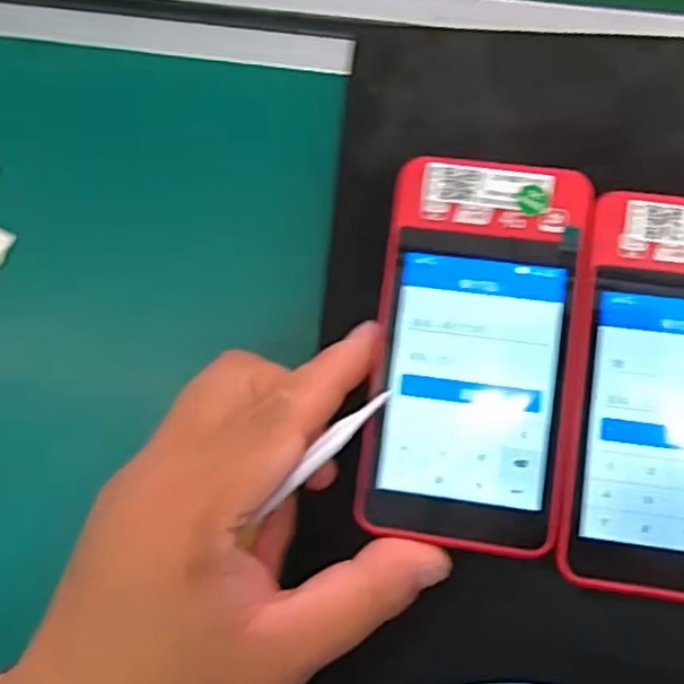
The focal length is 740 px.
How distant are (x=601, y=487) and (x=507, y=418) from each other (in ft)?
0.11

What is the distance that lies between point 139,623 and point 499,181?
159 mm

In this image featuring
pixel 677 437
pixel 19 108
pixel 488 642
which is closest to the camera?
pixel 677 437

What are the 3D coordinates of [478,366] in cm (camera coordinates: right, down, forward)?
(4.4, 0.6, 22.8)

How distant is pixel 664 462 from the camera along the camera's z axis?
8.38 inches

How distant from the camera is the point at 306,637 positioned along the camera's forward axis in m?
0.23

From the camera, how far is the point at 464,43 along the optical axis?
0.25 metres

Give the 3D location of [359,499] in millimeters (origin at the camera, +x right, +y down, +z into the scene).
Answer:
(8, 47, 234)

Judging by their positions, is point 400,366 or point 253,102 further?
point 253,102

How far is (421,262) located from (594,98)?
8.4cm

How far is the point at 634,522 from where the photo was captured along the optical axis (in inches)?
8.44

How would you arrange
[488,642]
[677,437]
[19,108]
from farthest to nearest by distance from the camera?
[19,108] > [488,642] > [677,437]

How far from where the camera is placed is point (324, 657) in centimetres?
22.8

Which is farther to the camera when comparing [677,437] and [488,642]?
[488,642]

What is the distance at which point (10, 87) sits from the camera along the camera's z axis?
1.109 feet

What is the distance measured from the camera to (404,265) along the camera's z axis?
23.4cm

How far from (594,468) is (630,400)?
23 millimetres

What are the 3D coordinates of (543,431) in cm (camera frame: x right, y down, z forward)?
(6.3, 2.6, 22.2)

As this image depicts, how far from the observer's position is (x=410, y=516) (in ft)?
0.80

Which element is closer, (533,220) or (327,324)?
(533,220)

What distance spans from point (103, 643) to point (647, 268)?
0.18 meters

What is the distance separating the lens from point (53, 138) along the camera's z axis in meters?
0.34

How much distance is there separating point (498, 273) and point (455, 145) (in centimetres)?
5.3
